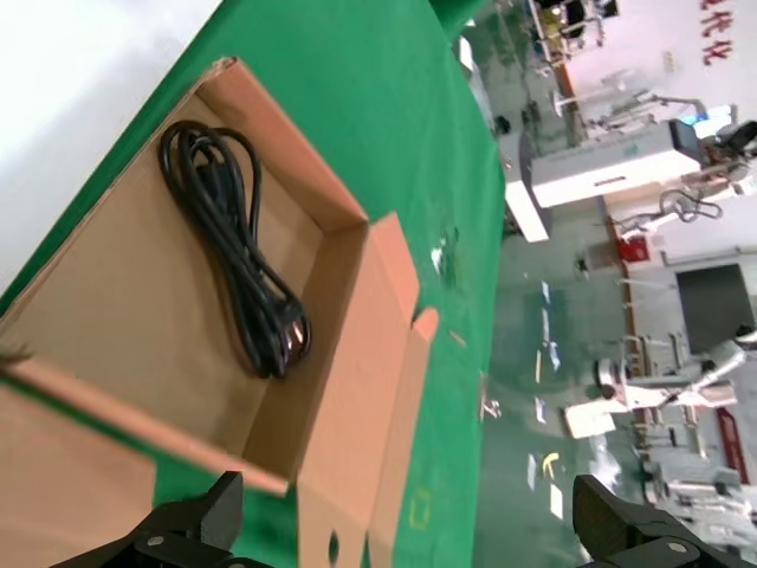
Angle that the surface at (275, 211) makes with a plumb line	90 degrees
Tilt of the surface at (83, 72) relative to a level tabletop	1 degree
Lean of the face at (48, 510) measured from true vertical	70 degrees
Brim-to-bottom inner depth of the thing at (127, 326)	2.1 in
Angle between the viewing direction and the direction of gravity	57 degrees
